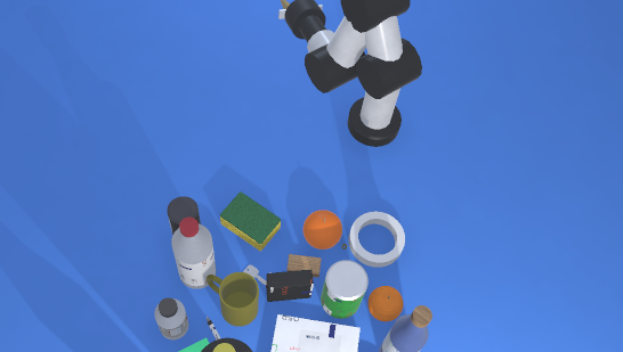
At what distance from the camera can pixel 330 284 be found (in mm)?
1177

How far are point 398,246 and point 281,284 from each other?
25.0 cm

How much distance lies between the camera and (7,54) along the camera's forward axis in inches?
58.77

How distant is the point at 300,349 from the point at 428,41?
791 millimetres

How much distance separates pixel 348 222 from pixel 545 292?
40.5 cm

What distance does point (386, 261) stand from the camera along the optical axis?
1.297 m

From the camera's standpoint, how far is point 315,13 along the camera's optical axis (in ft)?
4.687

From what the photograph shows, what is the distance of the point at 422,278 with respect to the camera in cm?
131.2

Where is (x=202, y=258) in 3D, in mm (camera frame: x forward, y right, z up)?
(1156, -181, -137)

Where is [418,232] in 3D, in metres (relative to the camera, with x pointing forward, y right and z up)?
(1.358, 0.212, -0.113)

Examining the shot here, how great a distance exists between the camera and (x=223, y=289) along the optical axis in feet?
3.950

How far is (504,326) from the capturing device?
127.7 centimetres

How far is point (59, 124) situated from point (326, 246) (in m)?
0.603

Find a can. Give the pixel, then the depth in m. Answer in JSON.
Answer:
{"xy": [344, 288], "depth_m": 1.174}

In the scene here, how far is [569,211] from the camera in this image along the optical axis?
140.7 cm
